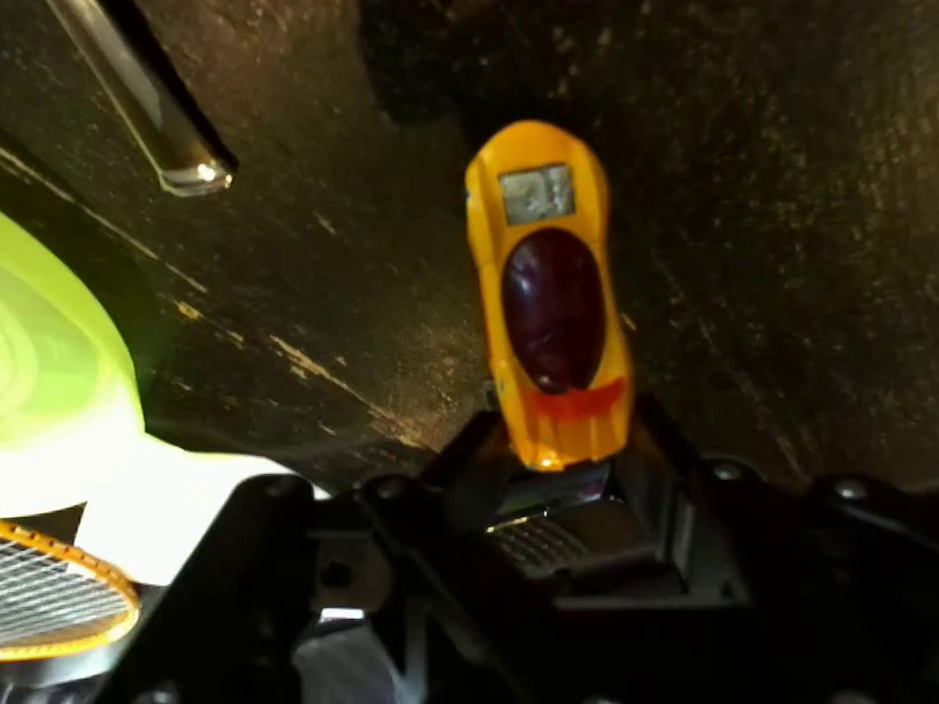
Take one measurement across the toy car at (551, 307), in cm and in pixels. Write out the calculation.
True size ≈ 6.9 cm
Edge pixels: (524, 121), (574, 463)
Size in pixels = √((574 − 524)² + (463 − 121)²) = 346 px
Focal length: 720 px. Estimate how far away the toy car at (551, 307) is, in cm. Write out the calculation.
Depth = focal length × true size ÷ size in pixels = 720 × 6.9 ÷ 346 = 14.4 cm
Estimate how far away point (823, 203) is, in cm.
17.7
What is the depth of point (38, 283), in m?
0.18
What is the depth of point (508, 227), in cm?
14.1
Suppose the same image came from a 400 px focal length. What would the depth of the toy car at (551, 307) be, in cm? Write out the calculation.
Depth = focal length × true size ÷ size in pixels = 400 × 6.9 ÷ 346 = 8.0 cm
